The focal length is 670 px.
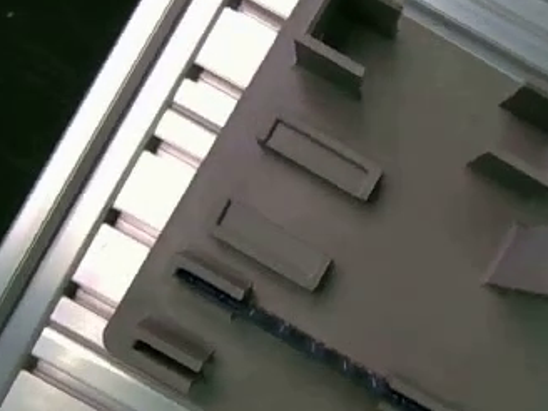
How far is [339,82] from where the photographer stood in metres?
0.30

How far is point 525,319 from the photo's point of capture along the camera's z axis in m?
0.30

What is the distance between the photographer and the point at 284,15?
1.061 feet

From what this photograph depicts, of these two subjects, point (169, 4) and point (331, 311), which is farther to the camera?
point (169, 4)

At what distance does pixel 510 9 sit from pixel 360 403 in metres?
0.20

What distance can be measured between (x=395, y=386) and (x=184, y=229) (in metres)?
0.12

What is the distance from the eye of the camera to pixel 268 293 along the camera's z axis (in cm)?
31.0

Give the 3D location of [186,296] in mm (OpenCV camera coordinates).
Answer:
(-40, 43, 312)

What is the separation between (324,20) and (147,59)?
94 mm

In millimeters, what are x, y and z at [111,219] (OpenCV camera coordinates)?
(-78, 7, 328)

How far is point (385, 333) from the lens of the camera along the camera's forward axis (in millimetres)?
305

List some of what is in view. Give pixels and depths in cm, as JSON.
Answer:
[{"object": "ram stick", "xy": [306, 336], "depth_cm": 29.9}]

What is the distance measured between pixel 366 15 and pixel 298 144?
2.60 inches

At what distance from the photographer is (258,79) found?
31.7 cm

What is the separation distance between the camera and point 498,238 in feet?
1.00

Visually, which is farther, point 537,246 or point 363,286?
point 363,286

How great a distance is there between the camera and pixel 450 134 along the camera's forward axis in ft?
1.01

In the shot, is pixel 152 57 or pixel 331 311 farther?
pixel 152 57
